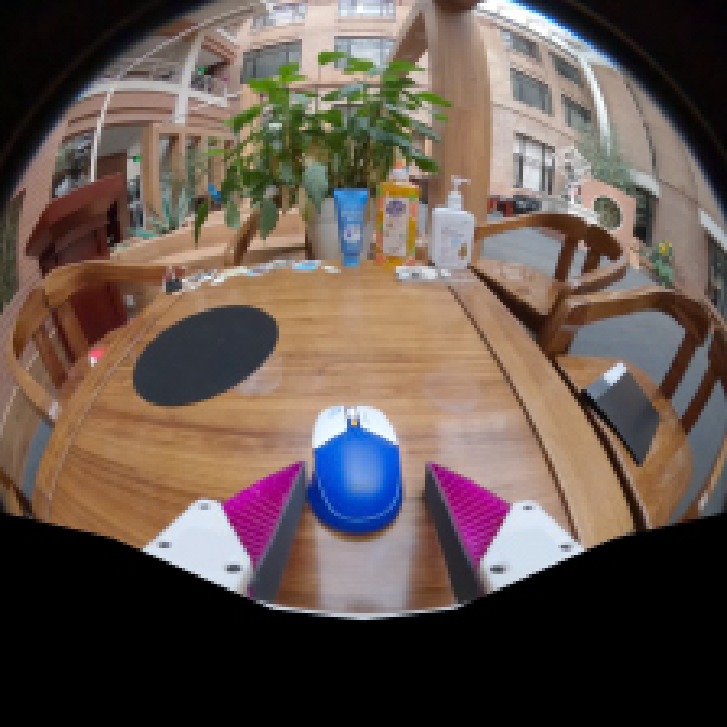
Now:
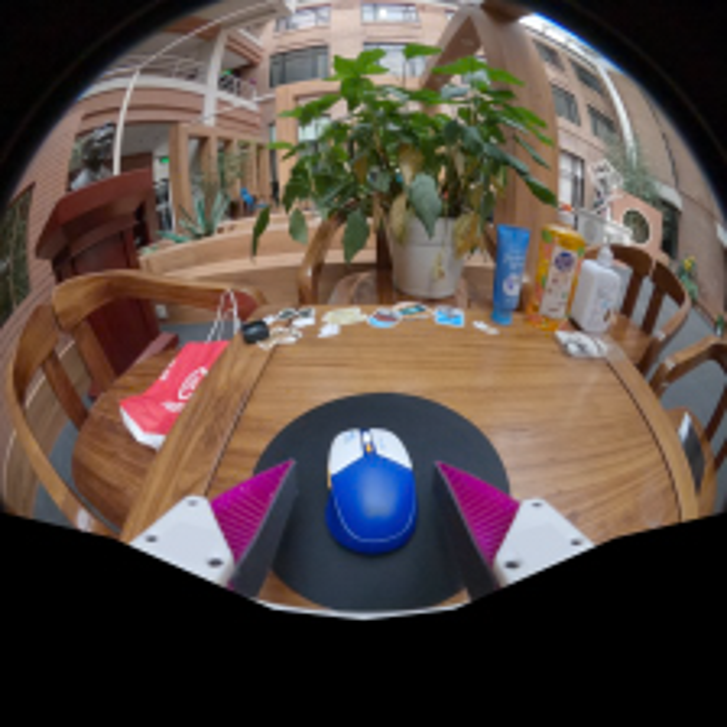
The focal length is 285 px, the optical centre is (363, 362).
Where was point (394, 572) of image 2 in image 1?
[184, 383]
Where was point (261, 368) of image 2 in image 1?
[168, 307]
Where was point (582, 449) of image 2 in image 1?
[360, 333]
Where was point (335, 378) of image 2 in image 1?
[207, 303]
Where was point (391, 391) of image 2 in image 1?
[234, 306]
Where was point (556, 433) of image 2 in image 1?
[339, 323]
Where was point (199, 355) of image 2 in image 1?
hidden
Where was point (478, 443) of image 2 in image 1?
[269, 325]
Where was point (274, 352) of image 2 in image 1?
[180, 297]
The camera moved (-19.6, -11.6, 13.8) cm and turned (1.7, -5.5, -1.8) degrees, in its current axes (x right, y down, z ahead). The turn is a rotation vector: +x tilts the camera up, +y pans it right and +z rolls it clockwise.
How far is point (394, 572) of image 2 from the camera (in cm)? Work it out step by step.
In image 1: (184, 383)
Lens distortion: too large to triangulate
Estimated depth ≈ 15.1 cm
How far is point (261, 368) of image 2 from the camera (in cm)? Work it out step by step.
In image 1: (168, 307)
Lens distortion: too large to triangulate
Estimated depth ≈ 34.2 cm
